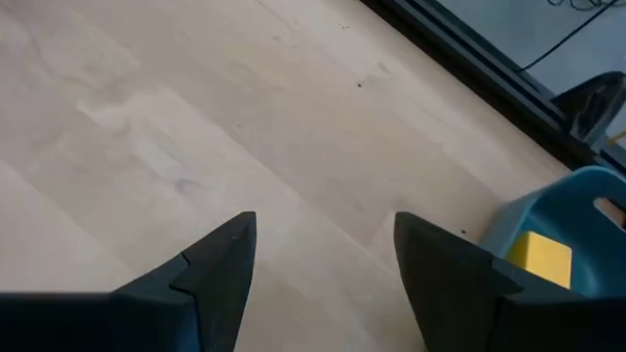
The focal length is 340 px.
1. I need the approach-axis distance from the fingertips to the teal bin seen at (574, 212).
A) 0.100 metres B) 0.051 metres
A)
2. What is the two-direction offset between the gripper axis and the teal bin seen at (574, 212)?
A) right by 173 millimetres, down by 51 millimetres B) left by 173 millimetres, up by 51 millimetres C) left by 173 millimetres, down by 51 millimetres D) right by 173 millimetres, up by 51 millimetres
A)
